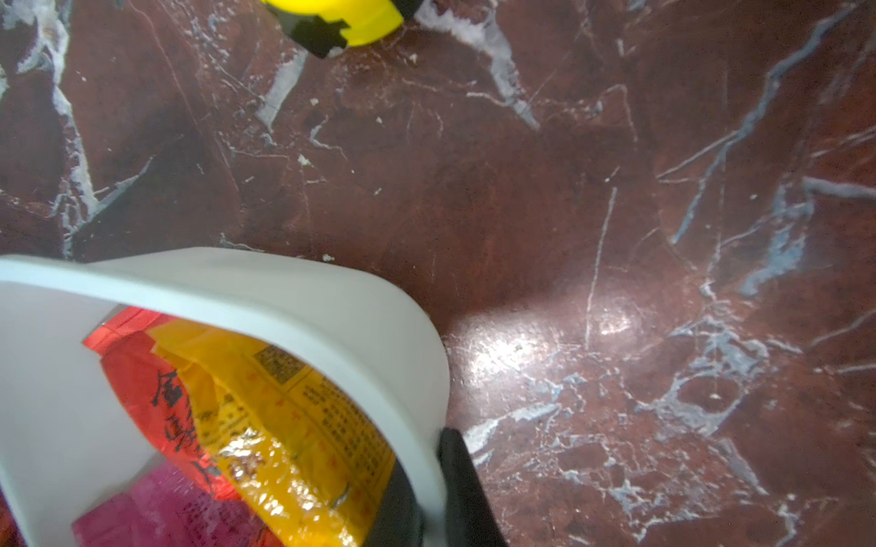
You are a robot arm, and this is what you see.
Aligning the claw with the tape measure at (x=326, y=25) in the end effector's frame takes 3 cm left and 11 cm up.
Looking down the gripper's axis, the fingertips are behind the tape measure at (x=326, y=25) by 5 cm.
